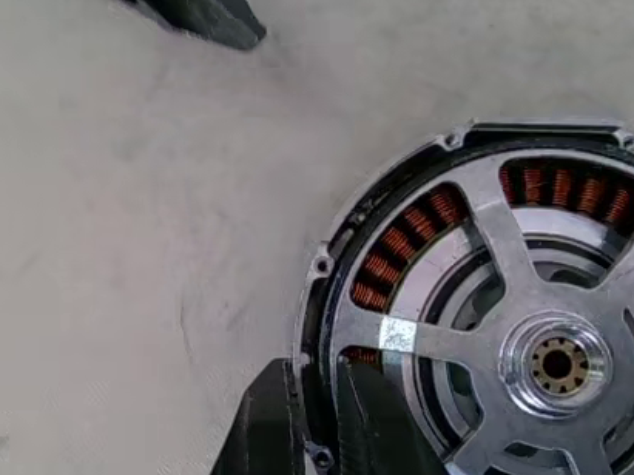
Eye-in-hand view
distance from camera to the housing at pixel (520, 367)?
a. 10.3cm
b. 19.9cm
a
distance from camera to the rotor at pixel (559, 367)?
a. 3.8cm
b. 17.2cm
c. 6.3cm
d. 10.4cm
d
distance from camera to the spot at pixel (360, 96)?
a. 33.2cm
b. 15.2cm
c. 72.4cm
b
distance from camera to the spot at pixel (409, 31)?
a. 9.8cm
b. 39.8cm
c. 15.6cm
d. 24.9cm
c
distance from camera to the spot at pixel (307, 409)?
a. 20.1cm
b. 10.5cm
b
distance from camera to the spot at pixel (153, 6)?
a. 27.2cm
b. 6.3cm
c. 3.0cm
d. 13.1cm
d
